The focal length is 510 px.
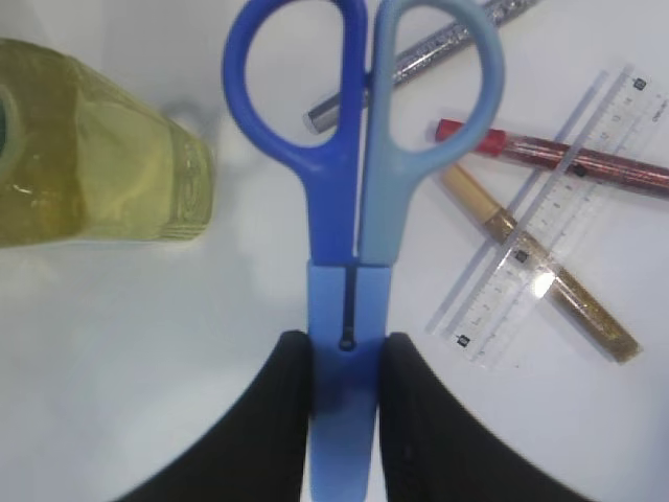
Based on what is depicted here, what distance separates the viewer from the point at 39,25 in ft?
0.914

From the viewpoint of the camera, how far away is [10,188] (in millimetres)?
137

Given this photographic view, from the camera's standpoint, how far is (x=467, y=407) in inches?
10.39

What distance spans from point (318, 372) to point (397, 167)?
0.049 metres

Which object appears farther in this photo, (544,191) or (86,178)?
(544,191)

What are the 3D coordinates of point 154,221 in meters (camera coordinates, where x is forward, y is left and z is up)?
(0.208, 0.073, 0.005)

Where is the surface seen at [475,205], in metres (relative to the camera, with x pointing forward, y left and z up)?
(0.256, -0.070, 0.014)

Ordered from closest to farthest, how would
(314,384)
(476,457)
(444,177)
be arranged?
(476,457)
(314,384)
(444,177)

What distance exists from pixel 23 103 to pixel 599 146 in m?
0.247

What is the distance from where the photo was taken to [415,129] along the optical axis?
0.266 m

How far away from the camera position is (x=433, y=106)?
0.265 m

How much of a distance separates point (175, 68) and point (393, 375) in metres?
0.233

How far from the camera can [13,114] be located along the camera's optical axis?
136mm

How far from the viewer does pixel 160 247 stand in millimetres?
275

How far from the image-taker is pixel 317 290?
109mm

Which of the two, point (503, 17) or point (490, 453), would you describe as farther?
point (503, 17)

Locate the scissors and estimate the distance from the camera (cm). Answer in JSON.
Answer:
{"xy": [351, 200], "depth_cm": 10.3}

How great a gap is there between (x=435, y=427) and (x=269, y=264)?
19.8cm
